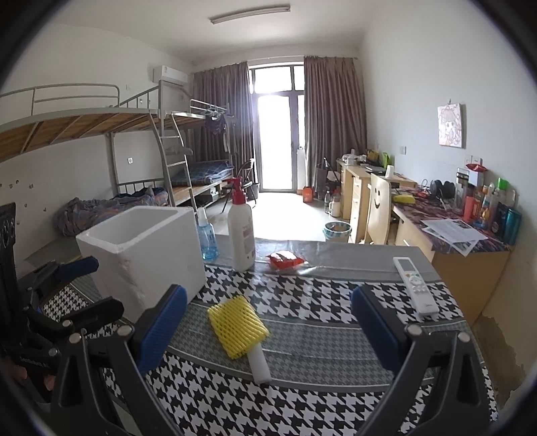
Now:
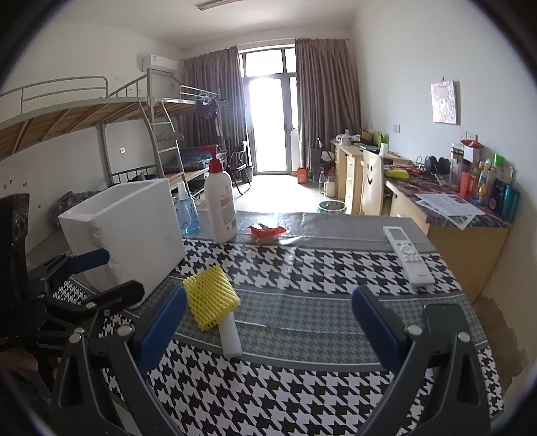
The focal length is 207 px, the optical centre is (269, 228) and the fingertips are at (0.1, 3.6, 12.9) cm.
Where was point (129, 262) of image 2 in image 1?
[155, 291]
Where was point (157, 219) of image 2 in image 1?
[182, 249]
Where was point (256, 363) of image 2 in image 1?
[284, 387]
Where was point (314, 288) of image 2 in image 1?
[333, 319]
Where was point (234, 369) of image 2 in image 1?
[264, 394]
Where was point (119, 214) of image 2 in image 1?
[146, 245]
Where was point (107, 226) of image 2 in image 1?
[135, 258]
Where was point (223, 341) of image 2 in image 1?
[252, 368]
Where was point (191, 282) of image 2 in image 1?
[216, 312]
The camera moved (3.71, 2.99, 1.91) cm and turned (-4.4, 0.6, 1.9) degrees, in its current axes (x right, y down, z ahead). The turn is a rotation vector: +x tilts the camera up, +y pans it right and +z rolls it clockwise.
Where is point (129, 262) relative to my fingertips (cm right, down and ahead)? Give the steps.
In image 1: (155, 291)
Lens distortion: too large to triangulate
Depth by eye ≈ 24.8 cm
Right of the camera ≈ -20.4 cm
Down from the camera ≈ 4.9 cm
Offset = (right, down, depth) − fingertips = (-20.4, 4.9, 24.8) − (0.1, 3.6, 12.9) = (-20.5, 1.3, 11.9) cm
If I closed now, would that point be between the fingertips? no
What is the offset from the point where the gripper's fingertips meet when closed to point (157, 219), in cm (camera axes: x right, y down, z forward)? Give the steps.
In image 1: (182, 249)
Lens distortion: too large to triangulate
Depth by eye ≈ 30.5 cm
Right of the camera ≈ -18.4 cm
Down from the camera ≈ -1.6 cm
Offset = (right, down, depth) − fingertips = (-18.4, -1.6, 30.5) − (0.1, 3.6, 12.9) = (-18.5, -5.2, 17.6) cm
If I closed now, would that point be between the fingertips? no
